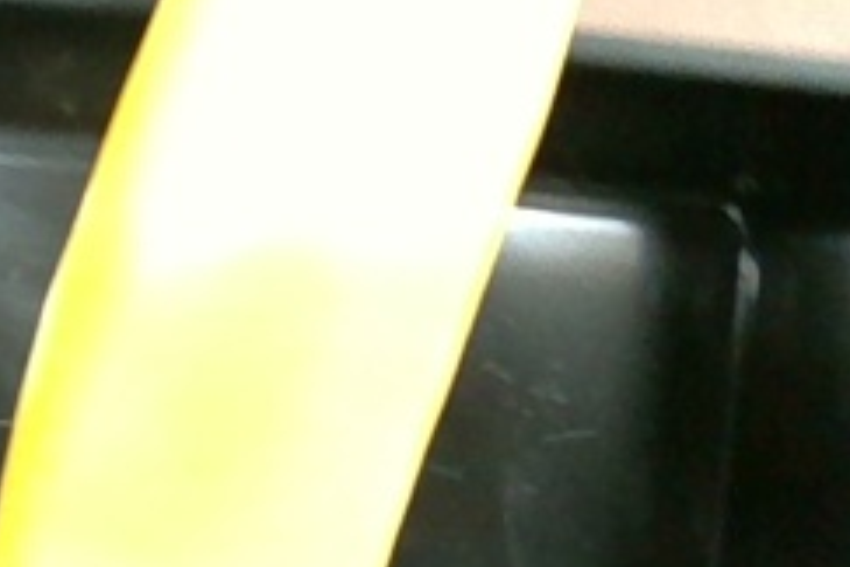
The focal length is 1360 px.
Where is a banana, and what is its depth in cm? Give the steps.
Position in the image: (274, 439)
Edge pixels: (36, 337), (434, 432)
Size in pixels = sqrt((434 - 36)^2 + (432 - 337)^2) = 409 px
Real size: about 3.5 cm
Depth = focal length * real size / size in pixels = 1360 * 3.5 / 409 = 11.6 cm
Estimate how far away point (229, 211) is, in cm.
10.7
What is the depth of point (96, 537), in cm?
11.1
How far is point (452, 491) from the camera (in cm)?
27.1
